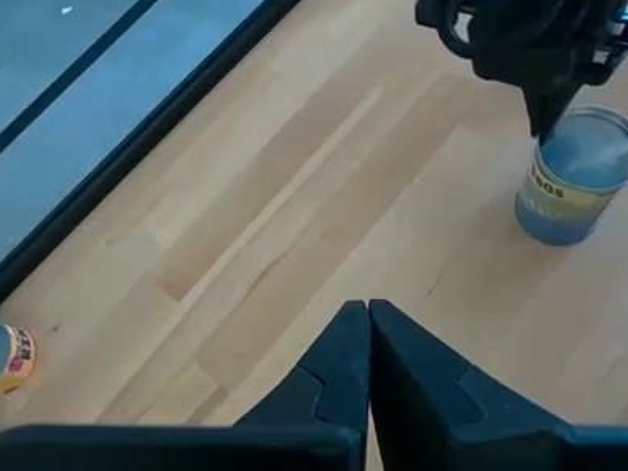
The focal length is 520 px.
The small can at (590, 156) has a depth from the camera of 35.3 cm.
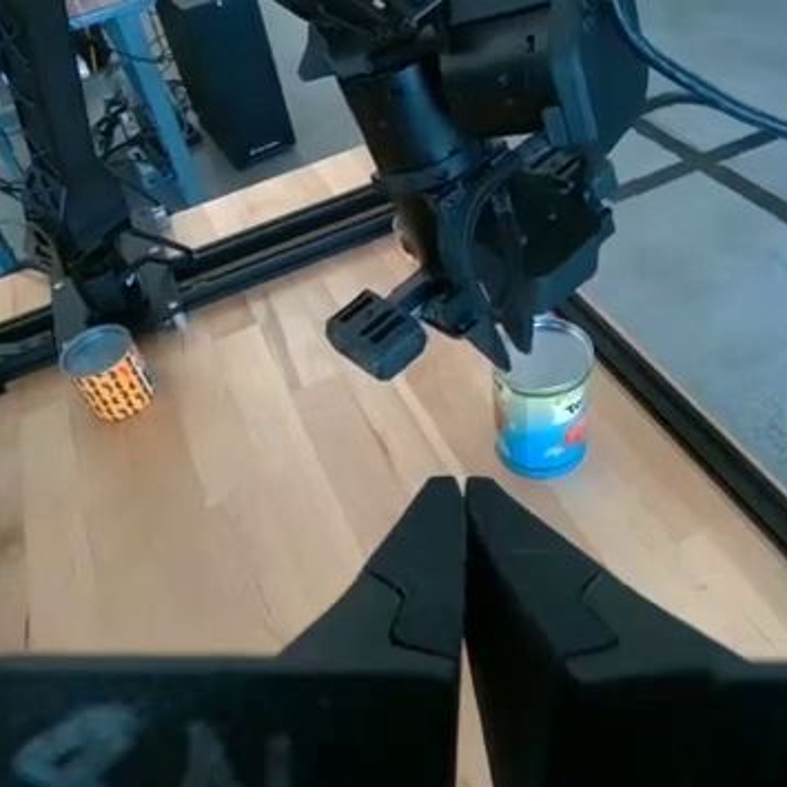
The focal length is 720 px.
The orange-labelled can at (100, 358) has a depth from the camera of 61.6 cm.
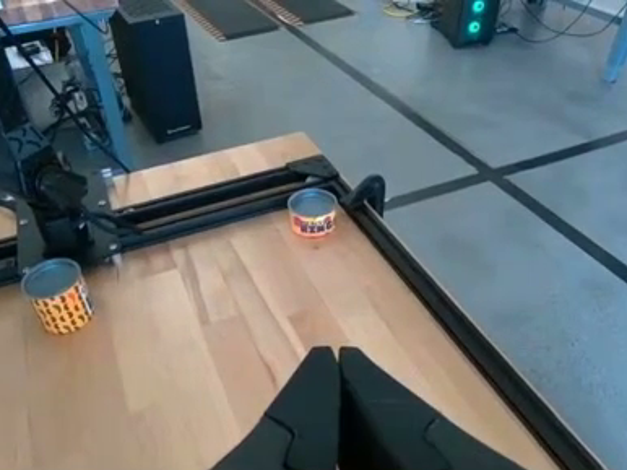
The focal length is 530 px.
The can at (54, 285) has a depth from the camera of 57.3 cm.
